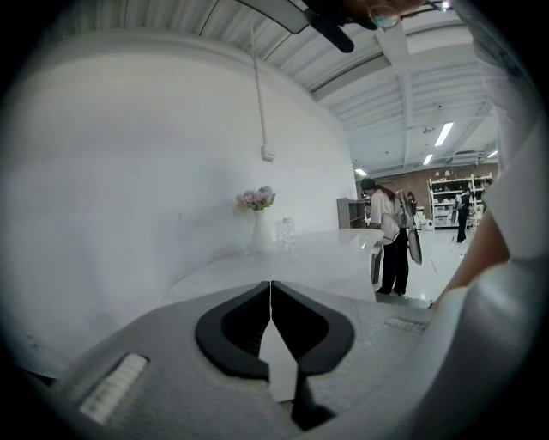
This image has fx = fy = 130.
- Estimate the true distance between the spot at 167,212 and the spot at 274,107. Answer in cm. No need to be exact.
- 108 cm or so.
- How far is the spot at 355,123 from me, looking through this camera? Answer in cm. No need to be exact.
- The spot at 355,123 sits about 201 cm away.
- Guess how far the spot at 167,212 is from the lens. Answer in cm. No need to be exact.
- 45 cm from the camera.
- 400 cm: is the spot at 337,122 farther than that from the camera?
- No.
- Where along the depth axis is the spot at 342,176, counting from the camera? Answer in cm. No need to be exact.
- Depth: 165 cm.
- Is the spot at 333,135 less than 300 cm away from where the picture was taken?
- Yes.
